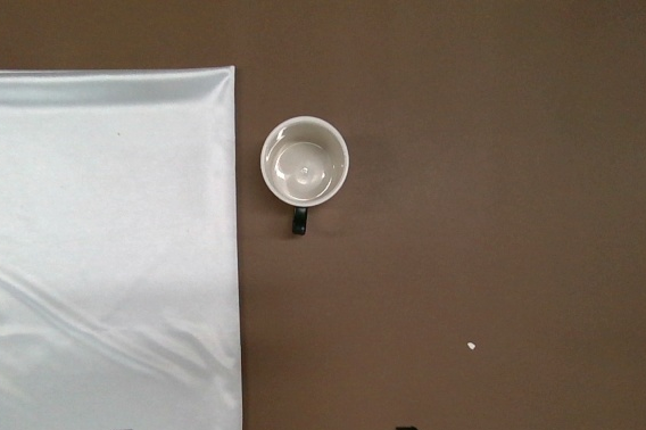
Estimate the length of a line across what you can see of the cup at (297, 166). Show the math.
True size ≈ 10.3 cm
Edges: (265, 141), (333, 195)
Size in the image = √((333 - 265)² + (195 - 141)²) = 87 px
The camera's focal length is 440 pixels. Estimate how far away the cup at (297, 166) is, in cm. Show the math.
Depth = focal length · true size / size in the image = 440 · 10.3 / 87 = 52.1 cm
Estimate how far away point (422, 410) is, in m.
0.583
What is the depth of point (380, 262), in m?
0.566
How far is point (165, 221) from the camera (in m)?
0.570
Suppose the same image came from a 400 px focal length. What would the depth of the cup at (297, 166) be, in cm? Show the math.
Depth = focal length · true size / size in the image = 400 · 10.3 / 87 = 47.4 cm
